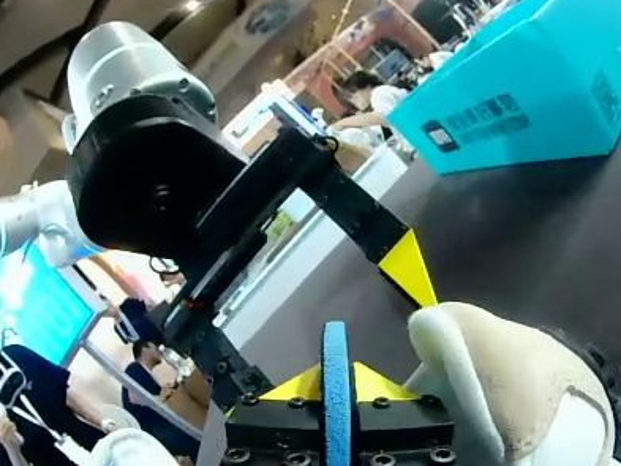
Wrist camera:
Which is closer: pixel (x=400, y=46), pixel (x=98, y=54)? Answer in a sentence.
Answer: In this photo, of pixel (x=400, y=46) and pixel (x=98, y=54), the one closer to the camera is pixel (x=98, y=54).
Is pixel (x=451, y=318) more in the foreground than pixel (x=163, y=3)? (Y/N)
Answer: Y
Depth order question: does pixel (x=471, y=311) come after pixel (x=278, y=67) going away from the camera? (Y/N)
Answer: N
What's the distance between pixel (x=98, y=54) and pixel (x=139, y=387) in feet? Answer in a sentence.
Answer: A straight line from pixel (x=98, y=54) to pixel (x=139, y=387) would be 5 feet long.
